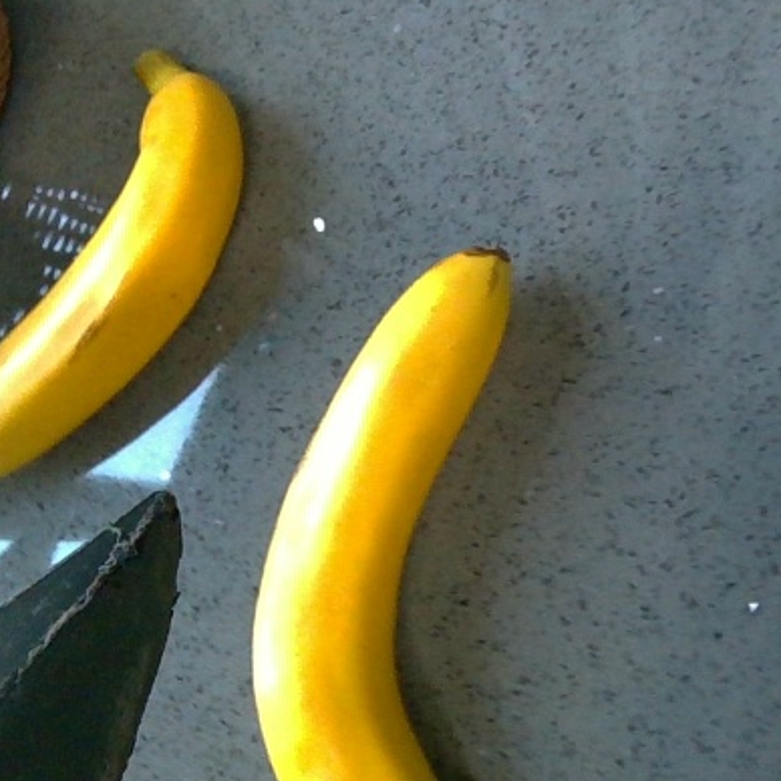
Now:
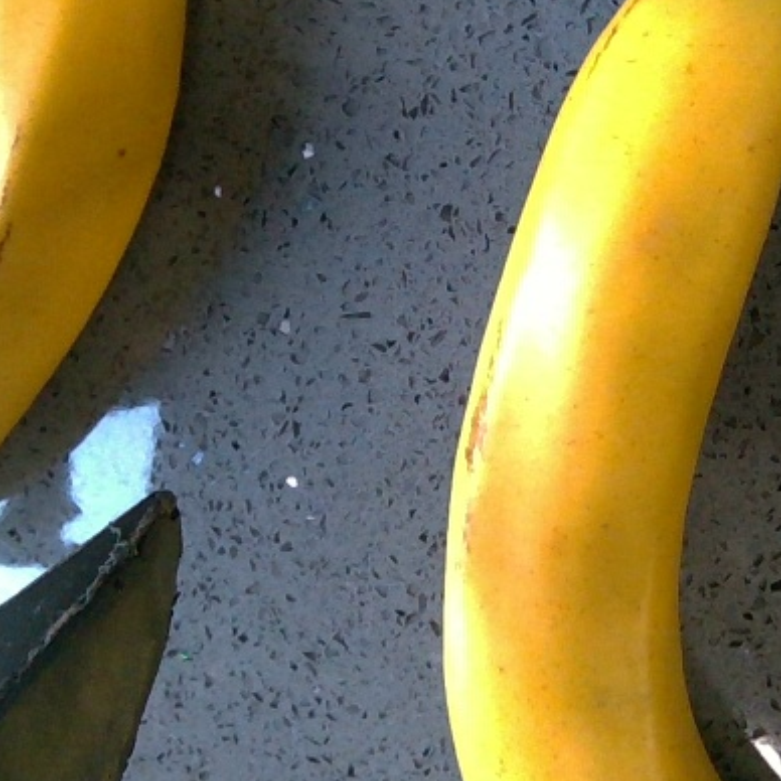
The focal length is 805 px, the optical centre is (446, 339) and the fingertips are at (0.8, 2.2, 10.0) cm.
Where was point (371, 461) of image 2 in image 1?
[261, 494]
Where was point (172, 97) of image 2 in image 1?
[208, 273]
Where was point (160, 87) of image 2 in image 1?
[203, 267]
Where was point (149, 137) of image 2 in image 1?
[191, 291]
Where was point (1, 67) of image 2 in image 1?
[127, 243]
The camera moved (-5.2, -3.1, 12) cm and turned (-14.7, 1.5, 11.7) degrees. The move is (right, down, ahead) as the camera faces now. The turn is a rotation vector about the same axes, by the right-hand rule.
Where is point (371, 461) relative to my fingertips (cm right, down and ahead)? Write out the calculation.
Same point in image 1: (261, 494)
Lens distortion: small
With the camera's turn undone = (261, 494) rotated by (14.7, -1.5, -11.7) degrees = (257, 323)
Parallax in y = 323 - 461 = -138 px
Pixels from centre = 323 - 339 = -16 px
Depth = (focal length · move down - pixels from centre · move ahead) / parallax = (805 · (-3.1) - (-16) · 12) / (-138) = (-2495.5 - (-192)) / (-138) = -2303.5 / (-138) = 16.7 cm
Right of the camera = (x - centre x) · depth / focal length = (371 - 446) · 16.7 / 805 = -1.6 cm
Down from the camera = (y - centre y) · depth / focal length = (461 - 339) · 16.7 / 805 = 2.5 cm
Offset = (right, down, depth) - fingertips = (-1.6, 2.5, 16.7) - (0.8, 2.2, 10.0) = (-2.4, 0.3, 6.7) cm
Would the fingertips close on that exact spot? no
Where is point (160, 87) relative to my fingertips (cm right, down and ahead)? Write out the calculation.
Same point in image 1: (203, 267)
Lens distortion: small, but the point shifts too little to triangulate reliably
Depth by eye ≈ 15.5 cm
Right of the camera = (x - centre x) · depth / focal length = (160 - 446) · 15.5 / 805 = -5.5 cm
Down from the camera = (y - centre y) · depth / focal length = (87 - 339) · 15.5 / 805 = -4.9 cm
Offset = (right, down, depth) - fingertips = (-5.5, -4.9, 15.5) - (0.8, 2.2, 10.0) = (-6.3, -7.1, 5.5) cm
Would the fingertips close on that exact spot? no
